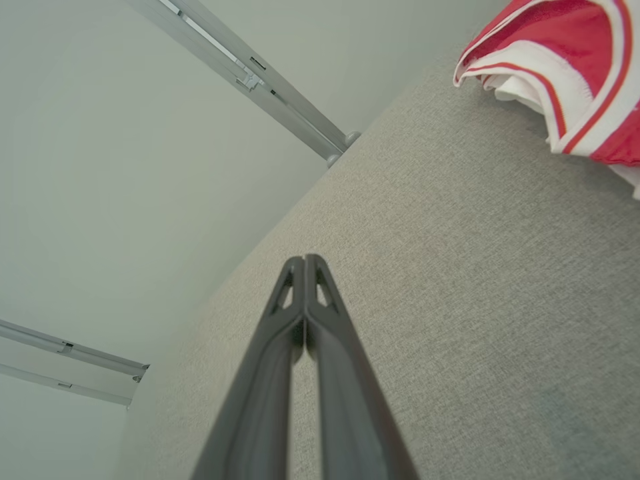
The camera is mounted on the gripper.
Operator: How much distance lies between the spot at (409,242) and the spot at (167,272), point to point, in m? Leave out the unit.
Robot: 0.655
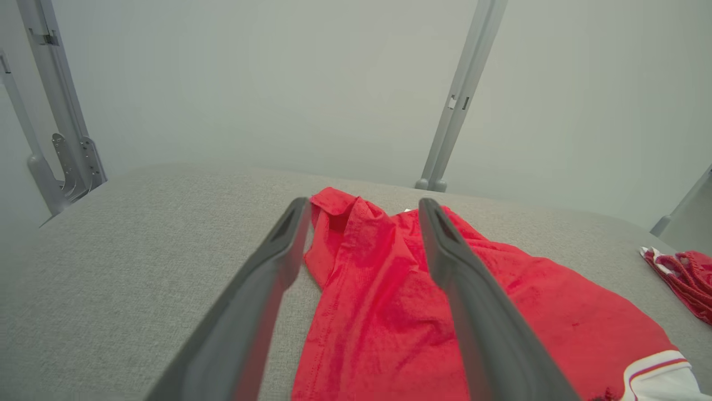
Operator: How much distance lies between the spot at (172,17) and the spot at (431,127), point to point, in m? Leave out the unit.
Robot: 0.629
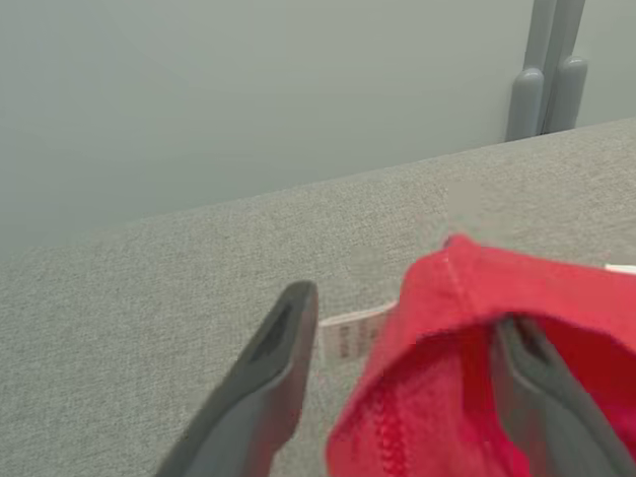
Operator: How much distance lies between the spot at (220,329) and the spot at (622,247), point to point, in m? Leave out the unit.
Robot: 0.194
